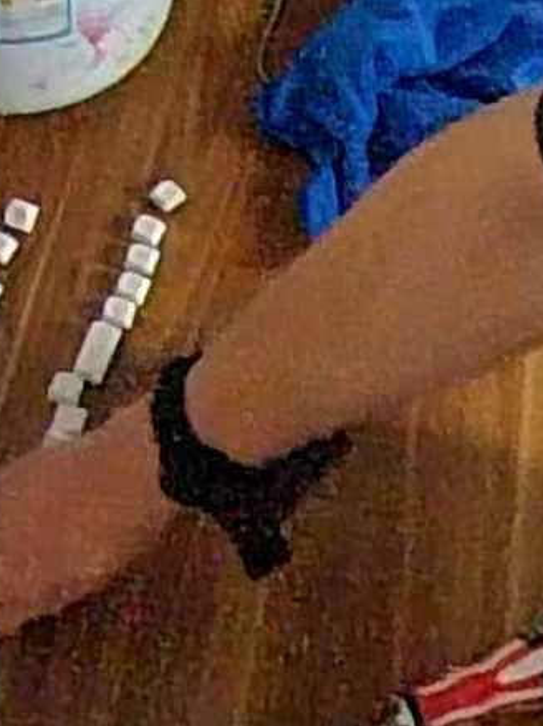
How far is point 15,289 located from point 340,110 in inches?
9.34

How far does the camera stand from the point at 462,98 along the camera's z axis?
801mm

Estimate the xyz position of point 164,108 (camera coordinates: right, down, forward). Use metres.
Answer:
(-0.069, -0.165, 0.800)

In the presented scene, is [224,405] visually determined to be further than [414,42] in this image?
No

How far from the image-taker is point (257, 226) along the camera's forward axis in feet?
2.557

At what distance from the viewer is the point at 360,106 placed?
0.799 meters

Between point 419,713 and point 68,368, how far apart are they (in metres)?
0.266

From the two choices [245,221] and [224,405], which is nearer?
[224,405]

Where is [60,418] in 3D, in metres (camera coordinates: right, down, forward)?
(-0.117, 0.030, 0.702)

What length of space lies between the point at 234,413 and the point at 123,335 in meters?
0.240

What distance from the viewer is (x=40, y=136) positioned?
0.798 m

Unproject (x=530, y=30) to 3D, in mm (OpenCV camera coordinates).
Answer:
(171, -218, 811)

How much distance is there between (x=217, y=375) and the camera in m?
0.504

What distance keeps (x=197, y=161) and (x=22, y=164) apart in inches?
4.43

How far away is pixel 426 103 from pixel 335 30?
7.9 centimetres

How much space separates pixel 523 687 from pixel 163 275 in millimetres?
304

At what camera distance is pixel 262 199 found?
78.5 centimetres

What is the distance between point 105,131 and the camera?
31.42 inches

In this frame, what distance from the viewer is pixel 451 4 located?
815 millimetres

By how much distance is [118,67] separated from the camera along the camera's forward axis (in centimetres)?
77.4
